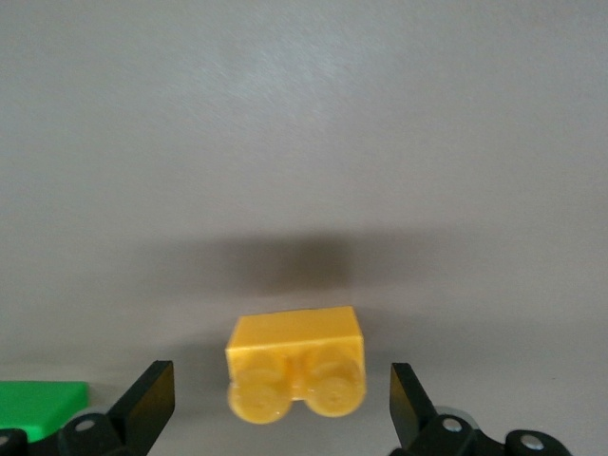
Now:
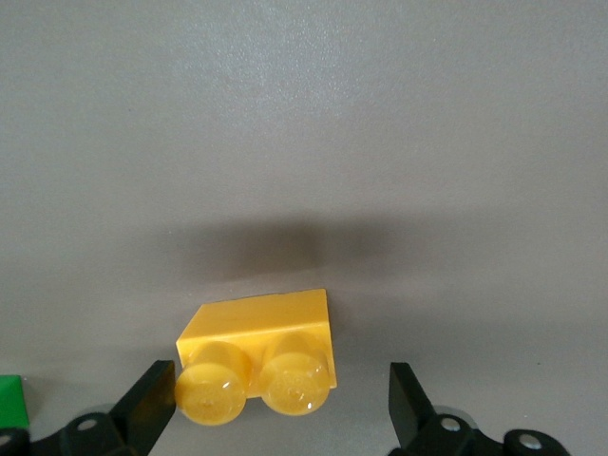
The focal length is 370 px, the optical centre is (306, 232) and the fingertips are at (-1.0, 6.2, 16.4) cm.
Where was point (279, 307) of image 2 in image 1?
[314, 321]
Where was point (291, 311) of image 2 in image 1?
[329, 324]
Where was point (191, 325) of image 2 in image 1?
[236, 335]
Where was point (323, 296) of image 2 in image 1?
[355, 312]
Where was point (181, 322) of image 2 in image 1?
[226, 332]
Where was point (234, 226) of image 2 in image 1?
[263, 241]
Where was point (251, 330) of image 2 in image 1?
[291, 341]
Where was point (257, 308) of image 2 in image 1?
[296, 320]
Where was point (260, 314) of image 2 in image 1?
[301, 326]
